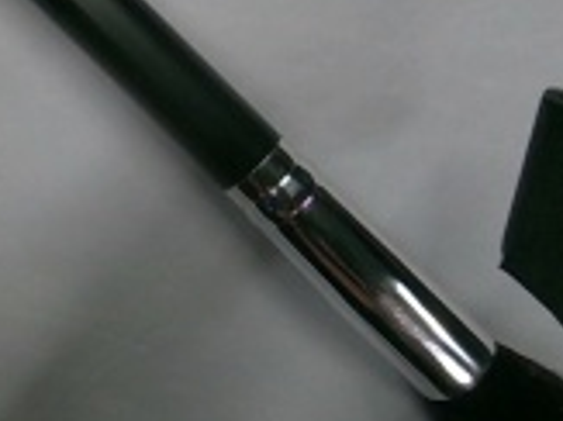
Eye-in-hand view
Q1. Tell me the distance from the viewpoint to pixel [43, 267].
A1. 11.6 cm

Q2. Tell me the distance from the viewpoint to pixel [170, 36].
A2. 11.0 cm

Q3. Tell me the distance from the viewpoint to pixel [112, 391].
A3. 12.1 cm

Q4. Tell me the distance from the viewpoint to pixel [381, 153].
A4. 12.8 cm

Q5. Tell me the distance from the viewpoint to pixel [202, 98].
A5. 11.1 cm

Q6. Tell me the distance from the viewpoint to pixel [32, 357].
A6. 11.7 cm

